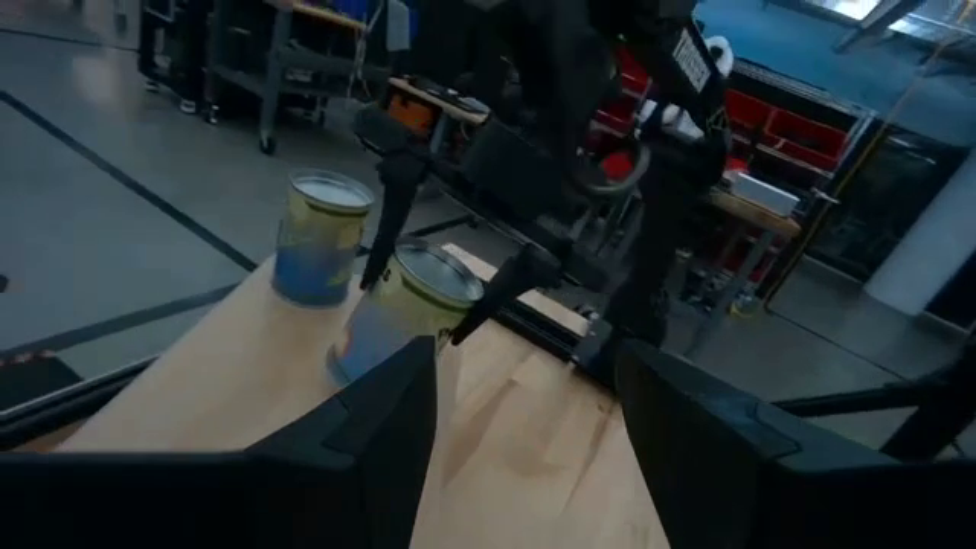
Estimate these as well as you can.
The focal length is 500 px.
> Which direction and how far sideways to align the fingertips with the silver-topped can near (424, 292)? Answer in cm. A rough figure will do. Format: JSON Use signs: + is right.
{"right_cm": -5}
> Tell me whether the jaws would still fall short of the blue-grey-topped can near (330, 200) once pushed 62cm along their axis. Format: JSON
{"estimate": false}
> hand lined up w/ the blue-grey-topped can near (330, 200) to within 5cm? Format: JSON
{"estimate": false}
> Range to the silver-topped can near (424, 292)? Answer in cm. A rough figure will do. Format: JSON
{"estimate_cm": 30}
